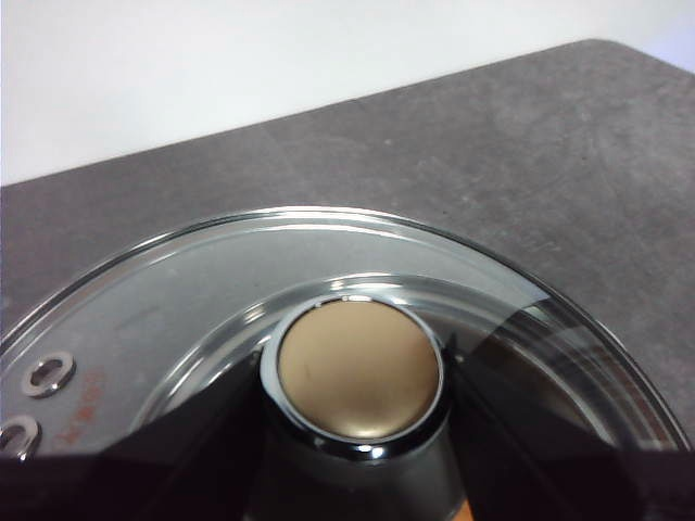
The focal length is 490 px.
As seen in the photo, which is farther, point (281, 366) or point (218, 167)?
point (218, 167)

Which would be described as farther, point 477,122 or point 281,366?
point 477,122

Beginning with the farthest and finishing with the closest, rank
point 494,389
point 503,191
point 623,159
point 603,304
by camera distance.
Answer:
point 623,159 → point 503,191 → point 603,304 → point 494,389

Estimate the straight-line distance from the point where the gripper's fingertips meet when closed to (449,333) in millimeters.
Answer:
65

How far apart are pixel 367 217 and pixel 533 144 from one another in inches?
19.56

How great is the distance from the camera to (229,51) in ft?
2.01

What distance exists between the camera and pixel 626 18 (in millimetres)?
928

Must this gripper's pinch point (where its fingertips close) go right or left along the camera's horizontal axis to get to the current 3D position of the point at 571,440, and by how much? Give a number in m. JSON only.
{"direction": "right", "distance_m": 0.036}

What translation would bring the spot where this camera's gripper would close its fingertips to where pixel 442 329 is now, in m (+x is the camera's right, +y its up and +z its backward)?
(0.033, 0.001, -0.056)

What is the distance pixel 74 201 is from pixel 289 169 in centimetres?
24.6

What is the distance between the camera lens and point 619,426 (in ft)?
0.53

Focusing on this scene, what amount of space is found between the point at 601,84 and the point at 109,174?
2.389ft

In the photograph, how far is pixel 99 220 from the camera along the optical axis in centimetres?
53.7

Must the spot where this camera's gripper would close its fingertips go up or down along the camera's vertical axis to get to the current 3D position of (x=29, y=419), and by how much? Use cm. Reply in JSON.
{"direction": "down", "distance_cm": 2.3}

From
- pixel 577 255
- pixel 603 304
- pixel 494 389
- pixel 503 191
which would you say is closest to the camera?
pixel 494 389

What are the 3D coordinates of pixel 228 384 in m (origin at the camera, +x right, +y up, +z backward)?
(-0.027, -0.026, -0.105)

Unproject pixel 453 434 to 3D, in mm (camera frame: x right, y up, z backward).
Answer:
(23, -41, -116)

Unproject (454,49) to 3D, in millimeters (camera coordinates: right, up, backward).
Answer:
(156, 335, -781)

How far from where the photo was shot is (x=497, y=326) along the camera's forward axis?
0.19 meters

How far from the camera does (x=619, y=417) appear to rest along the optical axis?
0.539 ft

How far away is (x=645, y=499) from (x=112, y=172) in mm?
657

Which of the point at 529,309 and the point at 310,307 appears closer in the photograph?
the point at 310,307

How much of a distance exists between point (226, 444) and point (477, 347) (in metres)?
0.11

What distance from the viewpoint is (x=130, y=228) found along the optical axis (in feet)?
1.73

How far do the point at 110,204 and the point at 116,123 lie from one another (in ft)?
0.37

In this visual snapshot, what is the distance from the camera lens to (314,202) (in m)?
0.56

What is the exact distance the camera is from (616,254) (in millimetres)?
504
